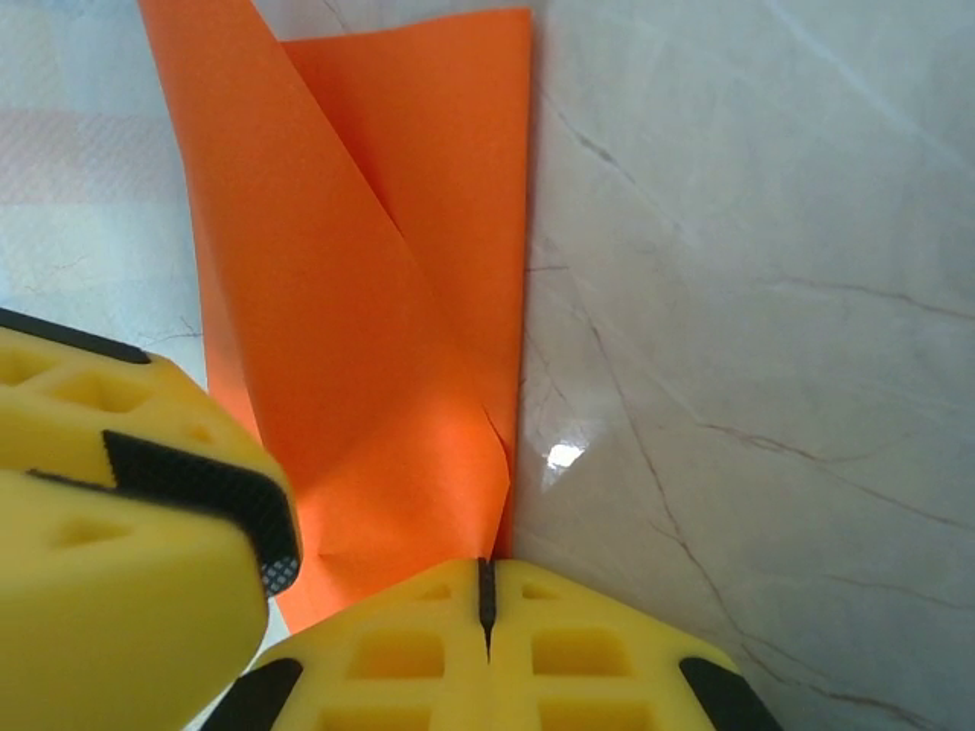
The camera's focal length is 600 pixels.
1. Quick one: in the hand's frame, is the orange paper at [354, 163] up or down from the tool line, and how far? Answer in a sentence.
Shift 6.1 centimeters up to line up.
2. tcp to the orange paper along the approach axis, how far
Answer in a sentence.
It's 2.2 centimeters.
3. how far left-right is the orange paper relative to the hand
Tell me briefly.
For the orange paper: 2.0 centimeters left.
